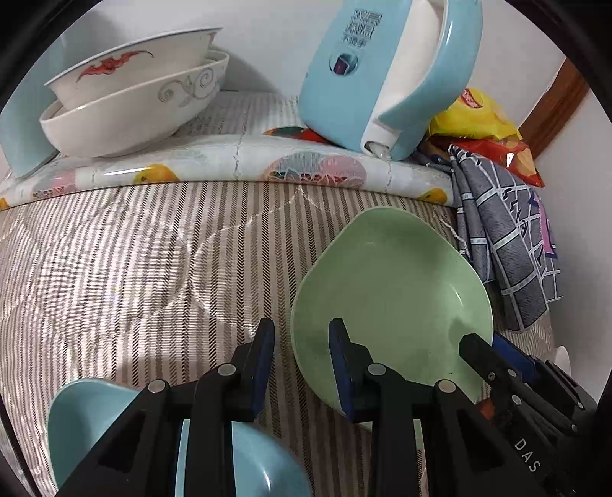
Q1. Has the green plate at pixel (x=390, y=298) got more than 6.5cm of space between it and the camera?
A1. yes

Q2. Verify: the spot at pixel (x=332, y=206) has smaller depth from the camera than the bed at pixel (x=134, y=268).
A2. no

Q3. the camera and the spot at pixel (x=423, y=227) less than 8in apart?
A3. yes

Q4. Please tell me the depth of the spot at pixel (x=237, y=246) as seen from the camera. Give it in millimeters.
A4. 148mm

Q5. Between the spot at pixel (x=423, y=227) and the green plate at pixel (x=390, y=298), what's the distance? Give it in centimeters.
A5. 5.8cm

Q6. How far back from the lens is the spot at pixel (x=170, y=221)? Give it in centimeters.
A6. 14.4cm

